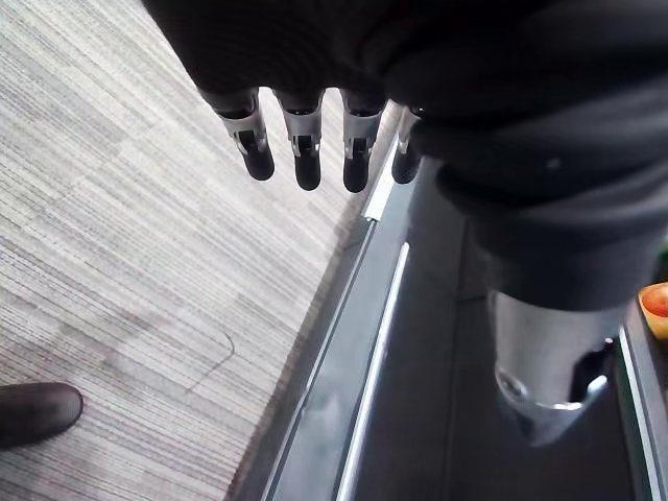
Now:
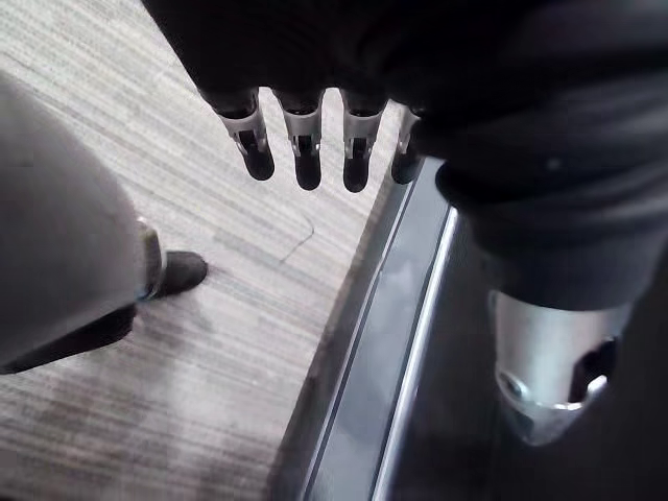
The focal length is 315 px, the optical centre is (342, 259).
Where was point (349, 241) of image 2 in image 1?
[274, 361]
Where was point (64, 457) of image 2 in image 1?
out of view
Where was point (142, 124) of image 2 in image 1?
[43, 228]
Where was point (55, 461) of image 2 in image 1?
out of view
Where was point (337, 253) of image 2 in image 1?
[259, 375]
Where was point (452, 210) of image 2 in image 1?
[383, 334]
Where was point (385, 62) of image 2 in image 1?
on the gripper
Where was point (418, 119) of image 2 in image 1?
on the gripper
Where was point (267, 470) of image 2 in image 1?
out of view
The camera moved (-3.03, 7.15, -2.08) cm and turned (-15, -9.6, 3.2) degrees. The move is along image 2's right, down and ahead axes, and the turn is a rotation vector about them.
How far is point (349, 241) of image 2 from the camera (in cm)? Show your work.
In image 1: (274, 361)
Lens distortion: small
Without the rotation = (274, 361) rotated by (15, 9.6, -3.2) degrees = (333, 276)
Shift in y = 276 - 241 = 35 px
Pixels from centre = 276 - 259 = 17 px
Depth = (focal length · move down - pixels from centre · move ahead) / shift = (315 · 7.15 - 17 · (-2.08)) / 35 = (2252.25 - (-35.36)) / 35 = 2287.61 / 35 = 65.4 cm
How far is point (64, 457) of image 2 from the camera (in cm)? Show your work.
In image 1: out of view, so can't triangulate
Depth ≈ 41.2 cm
